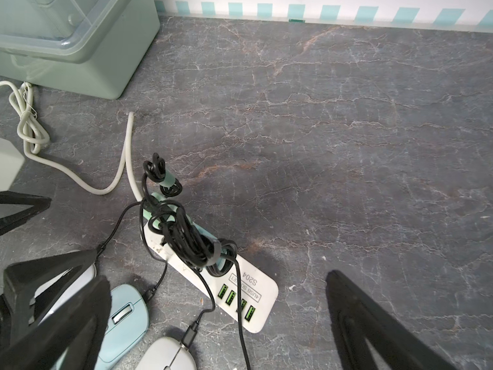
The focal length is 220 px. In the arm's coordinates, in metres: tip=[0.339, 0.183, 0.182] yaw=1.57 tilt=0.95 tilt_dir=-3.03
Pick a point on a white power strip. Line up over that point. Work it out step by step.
White power strip: at (260, 290)
Going straight down, the gripper lands at: (237, 292)
Error right in the picture ≈ 0.022 m
Error up in the picture ≈ 0.002 m
Picture right, in the arm's axes = (cos(yaw), sin(yaw)) = (cos(1.57), sin(1.57)) = (0.001, 1.000)
Picture up, in the arm's axes = (-sin(yaw), cos(yaw)) = (-1.000, 0.001)
Move = error right · picture right + error up · picture up = 0.022 · (0.001, 1.000) + 0.002 · (-1.000, 0.001) = (-0.002, 0.022) m
Target = tip + move = (0.339, 0.183) + (-0.002, 0.022) = (0.337, 0.205) m
Distance to move = √((-0.002)² + 0.022²) = 0.022 m
Lined up already (within 0.02 m)? 0.022 ≥ 0.02, so no
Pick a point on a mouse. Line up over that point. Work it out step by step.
Mouse: at (168, 355)
Going straight down, the gripper lands at: (237, 292)
Error right in the picture ≈ -0.073 m
Error up in the picture ≈ -0.054 m
Picture right, in the arm's axes = (cos(yaw), sin(yaw)) = (cos(1.57), sin(1.57)) = (0.001, 1.000)
Picture up, in the arm's axes = (-sin(yaw), cos(yaw)) = (-1.000, 0.001)
Move = error right · picture right + error up · picture up = -0.073 · (0.001, 1.000) + (-0.054) · (-1.000, 0.001) = (0.054, -0.073) m
Target = tip + move = (0.339, 0.183) + (0.054, -0.073) = (0.393, 0.110) m
Distance to move = √(0.054² + (-0.073)²) = 0.091 m
Lined up already (within 0.02 m)? 0.091 ≥ 0.02, so no
